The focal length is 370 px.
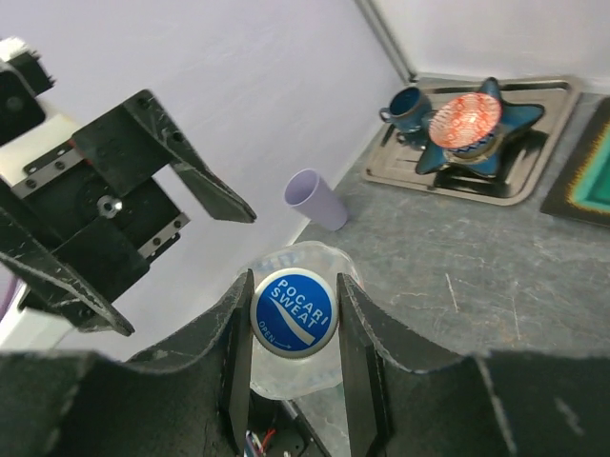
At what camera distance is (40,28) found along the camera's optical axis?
545 millimetres

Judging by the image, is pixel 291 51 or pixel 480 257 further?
pixel 291 51

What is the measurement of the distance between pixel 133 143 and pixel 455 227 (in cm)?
52.3

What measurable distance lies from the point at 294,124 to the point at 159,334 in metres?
0.56

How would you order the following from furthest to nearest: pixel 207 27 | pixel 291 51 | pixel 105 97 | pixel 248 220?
pixel 291 51 > pixel 207 27 > pixel 105 97 > pixel 248 220

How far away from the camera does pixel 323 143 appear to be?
88.1 centimetres

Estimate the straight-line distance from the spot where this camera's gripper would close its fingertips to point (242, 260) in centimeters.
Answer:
75.4

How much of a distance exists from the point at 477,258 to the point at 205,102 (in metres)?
0.56

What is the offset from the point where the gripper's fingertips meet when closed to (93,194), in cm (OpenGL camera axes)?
(-14.3, 4.5, -10.8)

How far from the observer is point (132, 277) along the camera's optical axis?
0.848 feet

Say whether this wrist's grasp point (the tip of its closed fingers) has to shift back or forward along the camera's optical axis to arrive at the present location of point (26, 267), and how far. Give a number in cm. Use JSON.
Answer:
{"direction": "forward", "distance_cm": 5.1}

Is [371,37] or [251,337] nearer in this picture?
[251,337]

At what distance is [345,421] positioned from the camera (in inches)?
22.69

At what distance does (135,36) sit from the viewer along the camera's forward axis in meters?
0.61

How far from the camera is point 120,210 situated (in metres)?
0.27

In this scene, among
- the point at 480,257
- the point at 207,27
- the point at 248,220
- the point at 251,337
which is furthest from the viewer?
the point at 207,27

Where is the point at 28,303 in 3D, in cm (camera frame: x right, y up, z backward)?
(-24.5, -6.6, -32.8)

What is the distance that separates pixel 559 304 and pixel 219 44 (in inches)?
26.93

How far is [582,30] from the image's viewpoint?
1.795 feet

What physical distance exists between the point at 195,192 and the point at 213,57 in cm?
51.8

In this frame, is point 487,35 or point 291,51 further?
point 291,51

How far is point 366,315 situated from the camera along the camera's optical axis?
0.10 metres

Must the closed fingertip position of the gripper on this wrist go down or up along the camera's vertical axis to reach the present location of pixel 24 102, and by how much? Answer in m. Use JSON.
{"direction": "up", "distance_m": 0.100}

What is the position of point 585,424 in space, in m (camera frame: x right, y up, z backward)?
(0.023, -0.016, -0.030)

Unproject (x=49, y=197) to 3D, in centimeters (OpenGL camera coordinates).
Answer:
(-16.7, 2.1, -24.3)

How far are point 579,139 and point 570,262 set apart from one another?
0.19 meters

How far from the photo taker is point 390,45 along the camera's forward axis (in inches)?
33.47
